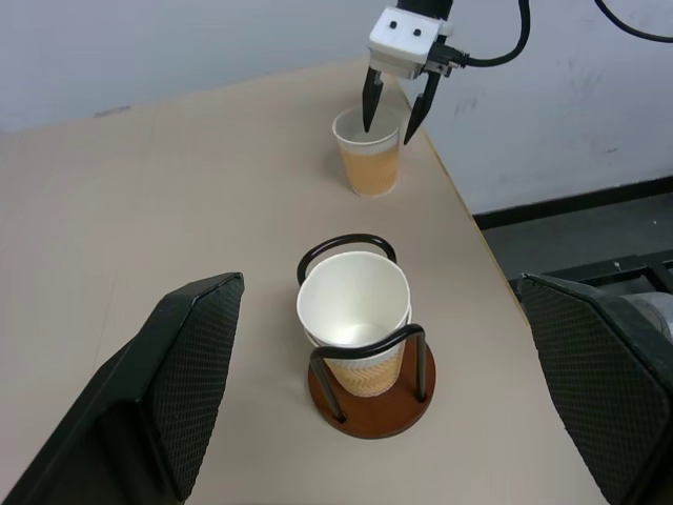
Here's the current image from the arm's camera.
How far away from the viewer does the loose paper cup at [368, 154] sit? Tell me briefly.

It's about 42.0 centimeters away.

From the camera's point of view, is the spot at [666, 247] or the spot at [372, 439] farther away? Tell me briefly.

The spot at [666, 247] is further.

what's the gap in depth from the spot at [573, 372] to the spot at [313, 329]
Tell me briefly.

19.9 centimeters more distance.

Find the real distance, not the image one, between the loose paper cup at [368, 154] and the spot at [403, 397]. Tell me briefly.

I get 23.5 centimeters.

Compute the depth of the spot at [649, 367] in camera coordinates. Tell me briefly.

Its depth is about 6.1 centimeters.

Which is at less depth: the spot at [403, 397] or the spot at [470, 220]? Tell me briefly.

the spot at [403, 397]

